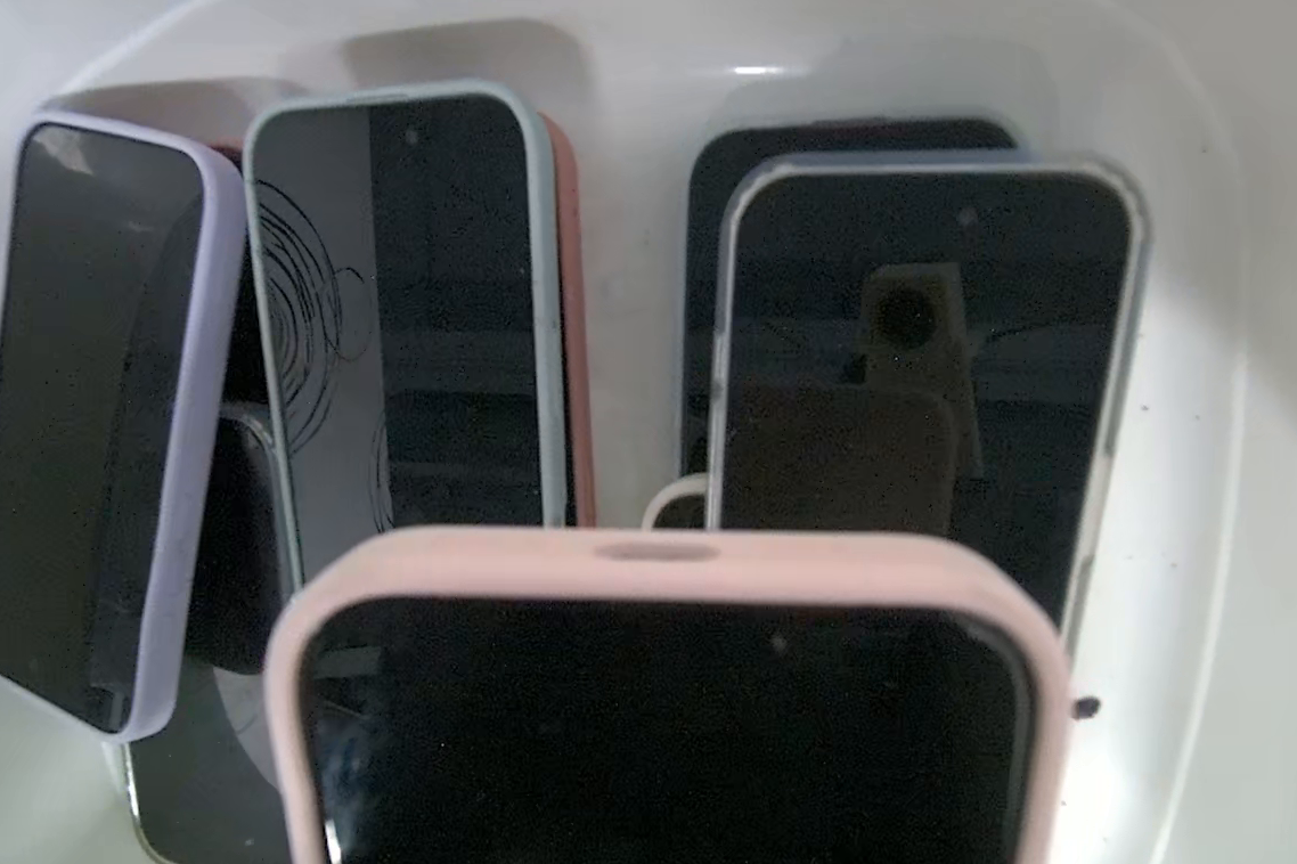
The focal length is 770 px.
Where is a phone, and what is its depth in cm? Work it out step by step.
Location: (121, 257)
Opposite edges: (55, 708), (140, 128)
Size in the image = sqrt((140 - 55)**2 + (708 - 128)**2) = 586 px
Real size ~ 14.9 cm
Depth = focal length * real size / size in the image = 770 * 14.9 / 586 = 19.6 cm
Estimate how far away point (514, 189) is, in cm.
16.5
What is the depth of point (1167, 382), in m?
0.164
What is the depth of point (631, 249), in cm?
18.9
